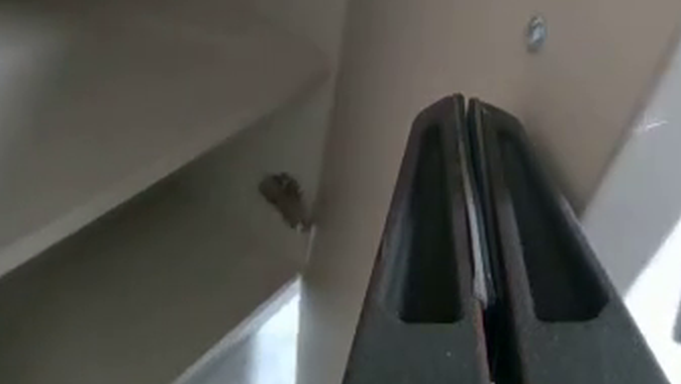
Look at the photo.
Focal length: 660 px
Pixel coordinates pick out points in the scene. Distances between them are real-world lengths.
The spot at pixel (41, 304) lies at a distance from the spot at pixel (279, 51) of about 13.0 in.
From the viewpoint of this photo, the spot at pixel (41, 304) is 25.3 in away.
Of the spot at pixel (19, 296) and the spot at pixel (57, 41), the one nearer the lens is the spot at pixel (57, 41).
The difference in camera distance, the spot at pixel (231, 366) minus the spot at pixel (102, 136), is 12.5 in.
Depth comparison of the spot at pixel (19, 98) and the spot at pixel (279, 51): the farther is the spot at pixel (279, 51).
